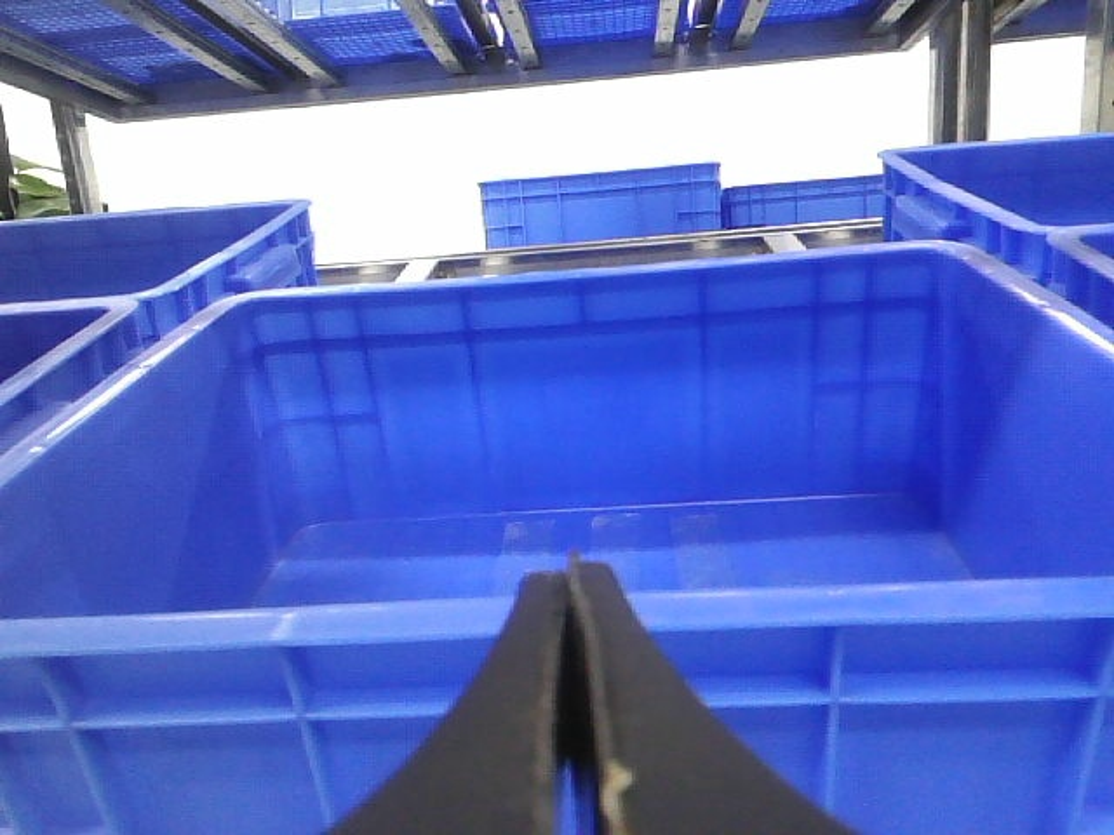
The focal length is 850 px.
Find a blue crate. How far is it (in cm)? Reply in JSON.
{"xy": [674, 199], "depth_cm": 153.7}
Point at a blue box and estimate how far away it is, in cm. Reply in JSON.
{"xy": [171, 260], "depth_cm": 84.8}
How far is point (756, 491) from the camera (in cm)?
54.7
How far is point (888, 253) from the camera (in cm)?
48.7
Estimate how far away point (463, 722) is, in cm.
7.8
